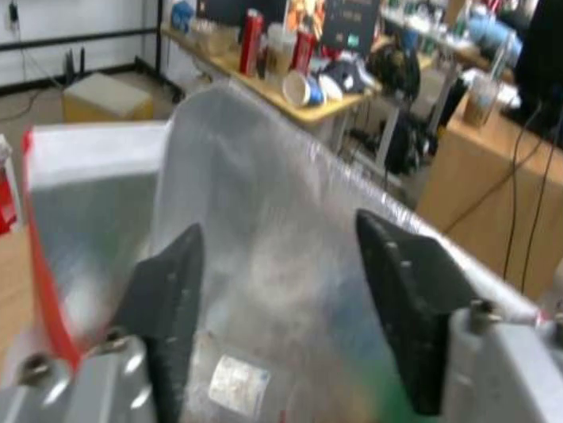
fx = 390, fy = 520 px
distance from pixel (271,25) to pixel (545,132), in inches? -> ~38.6 in.
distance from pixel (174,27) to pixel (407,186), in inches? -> ~78.2 in.
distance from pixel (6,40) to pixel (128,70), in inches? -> ~34.4 in.
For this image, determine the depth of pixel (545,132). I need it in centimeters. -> ~139.4 cm.
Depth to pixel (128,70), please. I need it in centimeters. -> ~291.8 cm.
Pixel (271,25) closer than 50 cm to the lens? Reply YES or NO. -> NO.
